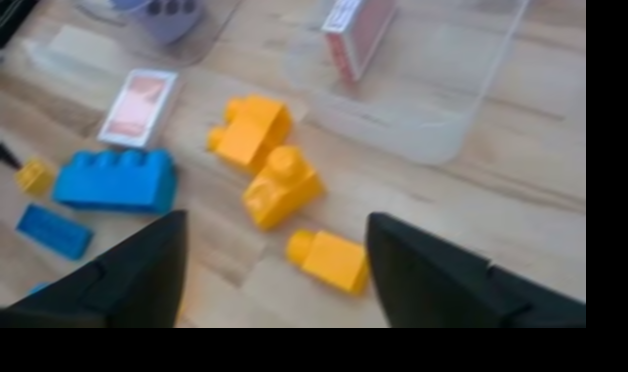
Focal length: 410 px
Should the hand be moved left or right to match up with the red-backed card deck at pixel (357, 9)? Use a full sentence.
The lateral correction needed for the red-backed card deck at pixel (357, 9) is to the right.

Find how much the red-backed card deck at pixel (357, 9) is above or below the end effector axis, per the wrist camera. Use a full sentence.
In the gripper's own frame, the red-backed card deck at pixel (357, 9)'s up/down displacement from the approach line is 5.1 cm up.

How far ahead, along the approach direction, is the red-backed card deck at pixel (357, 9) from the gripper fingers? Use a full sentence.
The along-axis distance from the fingertips to the red-backed card deck at pixel (357, 9) works out to 24.6 cm.

